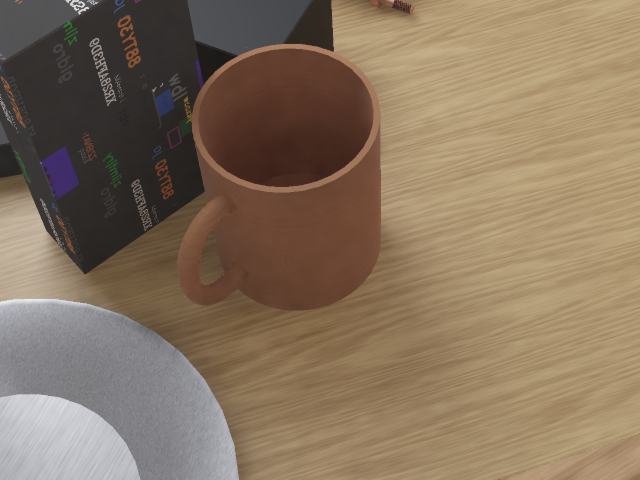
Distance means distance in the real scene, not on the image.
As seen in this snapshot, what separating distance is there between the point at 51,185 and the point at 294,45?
0.13 meters

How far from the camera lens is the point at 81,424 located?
0.60 metres

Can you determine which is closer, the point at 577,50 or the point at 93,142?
the point at 93,142

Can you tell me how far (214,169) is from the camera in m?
0.56

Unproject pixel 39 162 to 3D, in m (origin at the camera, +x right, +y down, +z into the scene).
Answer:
(-0.129, -0.036, 0.575)

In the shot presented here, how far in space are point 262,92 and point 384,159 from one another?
0.323ft

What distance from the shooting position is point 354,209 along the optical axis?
584mm

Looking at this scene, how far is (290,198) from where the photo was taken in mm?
554

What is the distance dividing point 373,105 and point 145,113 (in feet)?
0.37

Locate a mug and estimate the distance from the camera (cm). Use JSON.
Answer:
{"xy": [286, 143], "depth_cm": 65.8}

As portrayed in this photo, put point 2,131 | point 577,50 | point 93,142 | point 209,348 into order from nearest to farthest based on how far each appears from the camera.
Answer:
point 93,142
point 209,348
point 2,131
point 577,50

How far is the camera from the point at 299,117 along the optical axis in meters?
0.64

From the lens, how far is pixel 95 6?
0.53 metres

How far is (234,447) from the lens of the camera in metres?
0.58

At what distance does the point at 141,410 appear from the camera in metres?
0.60

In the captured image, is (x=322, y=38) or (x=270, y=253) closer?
(x=270, y=253)

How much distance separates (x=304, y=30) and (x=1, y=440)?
26.5 cm

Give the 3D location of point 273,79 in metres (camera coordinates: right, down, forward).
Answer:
(-0.023, -0.079, 0.614)
